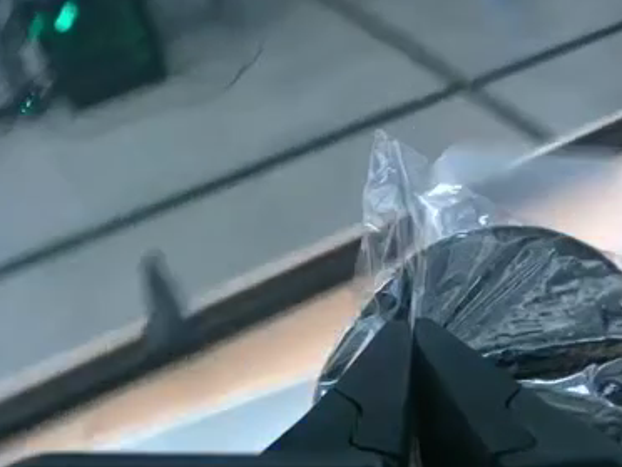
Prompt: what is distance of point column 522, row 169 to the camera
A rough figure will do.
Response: 0.3 m.

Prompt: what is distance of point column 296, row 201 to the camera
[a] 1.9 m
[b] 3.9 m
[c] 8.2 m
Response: [a]

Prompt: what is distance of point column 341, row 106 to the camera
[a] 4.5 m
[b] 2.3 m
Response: [b]

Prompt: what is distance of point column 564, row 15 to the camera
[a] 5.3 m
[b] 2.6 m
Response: [b]

